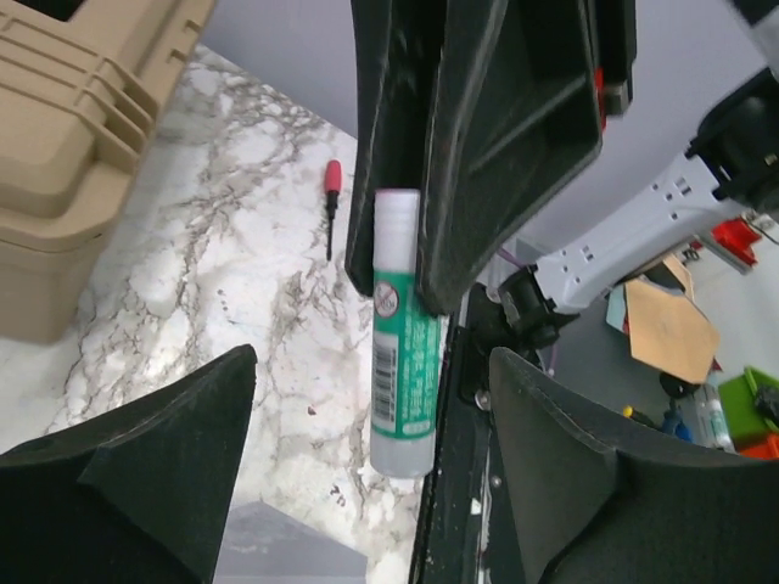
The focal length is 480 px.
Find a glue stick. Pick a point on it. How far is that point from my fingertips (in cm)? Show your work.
Where the fingertips would meet: at (371, 358), depth ≈ 14.9 cm
Glue stick: at (402, 353), depth ≈ 12.6 cm
Forward = object depth - fingertip depth = 12.6 - 14.9 = -2.3 cm
Right of the fingertips ≈ 0.9 cm
Down from the fingertips ≈ -0.4 cm
Distance = √(forward² + right² + down²) = √((-2.3)² + 0.9² + (-0.4)²) = 2.5 cm
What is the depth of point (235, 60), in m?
0.729
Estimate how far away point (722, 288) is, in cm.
236.3
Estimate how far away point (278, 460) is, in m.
0.441
